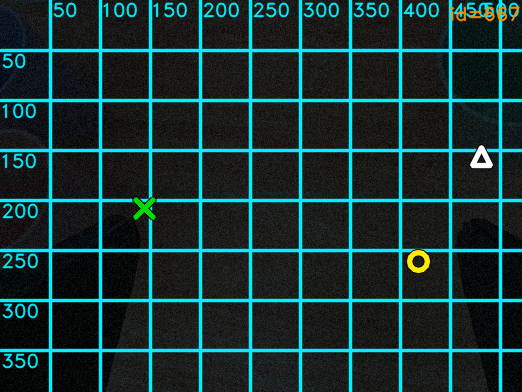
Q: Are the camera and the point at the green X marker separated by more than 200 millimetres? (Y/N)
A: Y
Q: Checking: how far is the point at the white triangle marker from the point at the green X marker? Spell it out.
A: two hundred eighty millimetres
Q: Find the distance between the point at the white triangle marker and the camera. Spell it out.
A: three hundred seventy-six millimetres
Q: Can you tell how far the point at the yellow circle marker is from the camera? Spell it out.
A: four hundred eleven millimetres
